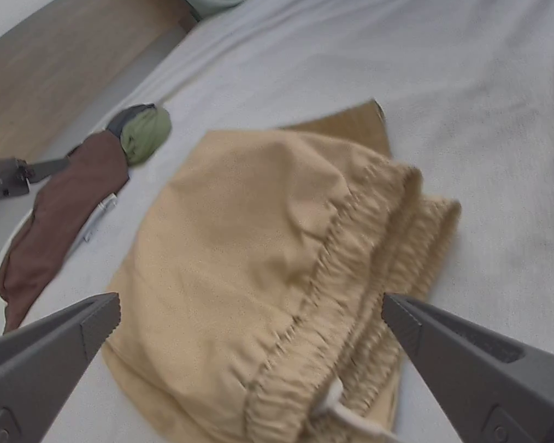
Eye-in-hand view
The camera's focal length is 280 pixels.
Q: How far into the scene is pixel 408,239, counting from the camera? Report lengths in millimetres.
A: Close to 148 millimetres.
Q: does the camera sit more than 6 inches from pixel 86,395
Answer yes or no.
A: Yes.
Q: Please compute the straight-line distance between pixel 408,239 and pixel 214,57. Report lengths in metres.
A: It comes to 0.619 metres.
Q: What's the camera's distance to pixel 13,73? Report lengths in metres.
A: Somewhere near 0.601 metres.
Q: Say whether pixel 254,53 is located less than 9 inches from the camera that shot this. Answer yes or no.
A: No.
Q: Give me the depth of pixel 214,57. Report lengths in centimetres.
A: Approximately 57.8 centimetres.
